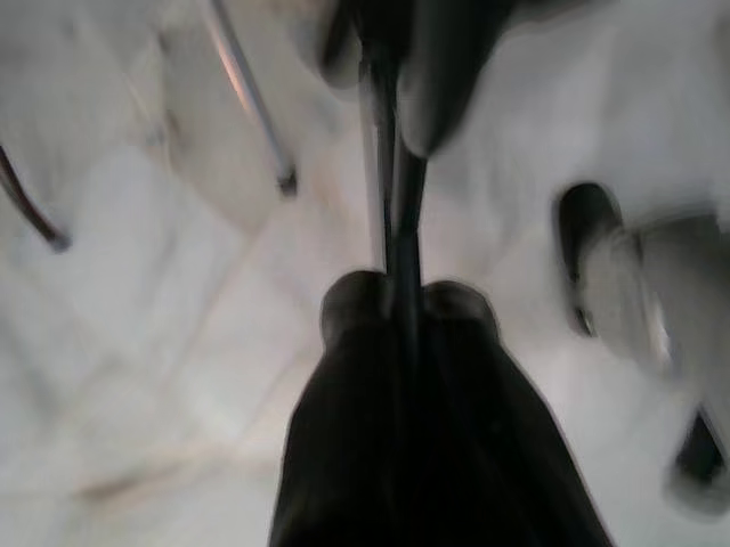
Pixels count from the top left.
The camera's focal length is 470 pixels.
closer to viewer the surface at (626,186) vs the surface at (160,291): surface at (626,186)
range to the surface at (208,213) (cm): 66.9
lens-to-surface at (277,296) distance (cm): 66.7
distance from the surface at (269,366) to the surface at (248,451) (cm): 14.3
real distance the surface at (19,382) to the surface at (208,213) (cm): 48.3
